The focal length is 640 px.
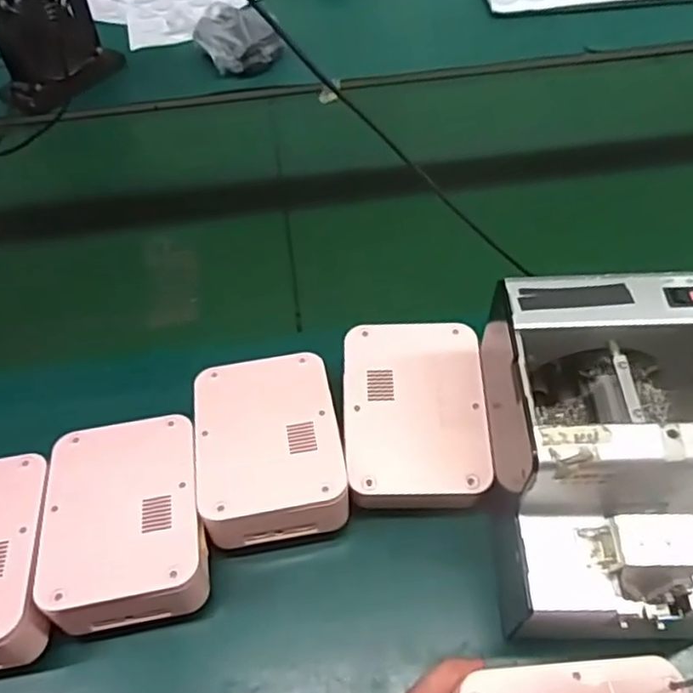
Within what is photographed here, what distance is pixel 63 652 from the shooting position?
0.41 meters

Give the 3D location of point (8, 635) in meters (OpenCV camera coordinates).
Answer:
(-0.194, 0.166, 0.367)

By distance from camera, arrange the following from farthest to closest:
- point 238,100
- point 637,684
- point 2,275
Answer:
point 238,100, point 2,275, point 637,684

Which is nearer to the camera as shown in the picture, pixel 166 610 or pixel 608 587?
pixel 608 587

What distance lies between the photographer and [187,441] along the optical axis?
444 millimetres

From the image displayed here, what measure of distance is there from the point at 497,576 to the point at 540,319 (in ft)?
0.59

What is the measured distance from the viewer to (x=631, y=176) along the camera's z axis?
842 millimetres

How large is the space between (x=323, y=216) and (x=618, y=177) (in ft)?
1.38

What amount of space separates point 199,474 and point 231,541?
4.8 cm

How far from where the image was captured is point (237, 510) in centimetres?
40.8

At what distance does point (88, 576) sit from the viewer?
0.39m

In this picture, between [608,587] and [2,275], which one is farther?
[2,275]

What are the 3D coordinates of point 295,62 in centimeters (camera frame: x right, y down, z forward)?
(-6.8, -37.5, 83.3)

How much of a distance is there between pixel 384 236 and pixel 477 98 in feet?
0.93

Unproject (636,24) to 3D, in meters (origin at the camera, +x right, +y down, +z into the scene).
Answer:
(0.390, -0.434, 0.861)

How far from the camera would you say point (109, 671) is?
408mm

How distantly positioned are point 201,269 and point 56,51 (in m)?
0.41

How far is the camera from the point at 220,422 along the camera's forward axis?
452 mm

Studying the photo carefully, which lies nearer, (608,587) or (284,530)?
(608,587)

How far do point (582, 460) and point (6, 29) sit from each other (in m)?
0.78

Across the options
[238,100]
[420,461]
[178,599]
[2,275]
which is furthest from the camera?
[238,100]

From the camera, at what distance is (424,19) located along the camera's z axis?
2.956ft

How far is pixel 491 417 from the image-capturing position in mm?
445
